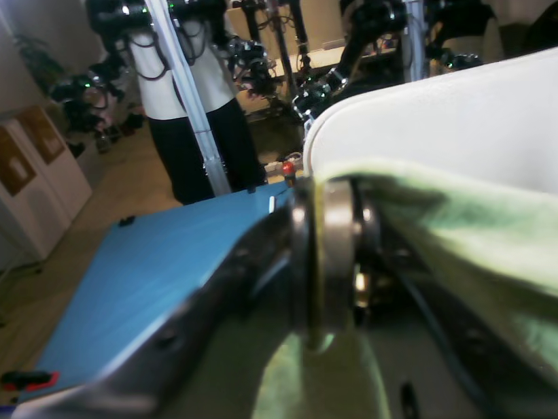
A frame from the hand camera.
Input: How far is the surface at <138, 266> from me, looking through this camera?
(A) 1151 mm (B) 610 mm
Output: (A)
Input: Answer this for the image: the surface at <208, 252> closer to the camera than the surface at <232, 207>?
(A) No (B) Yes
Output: (B)
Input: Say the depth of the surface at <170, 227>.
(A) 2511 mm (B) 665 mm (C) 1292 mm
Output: (C)
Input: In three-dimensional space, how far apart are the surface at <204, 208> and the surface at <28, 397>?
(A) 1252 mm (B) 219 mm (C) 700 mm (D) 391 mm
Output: (C)
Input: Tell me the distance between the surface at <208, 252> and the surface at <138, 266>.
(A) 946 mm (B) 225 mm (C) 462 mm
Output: (B)
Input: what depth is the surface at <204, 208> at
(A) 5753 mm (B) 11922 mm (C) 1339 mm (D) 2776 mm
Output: (C)
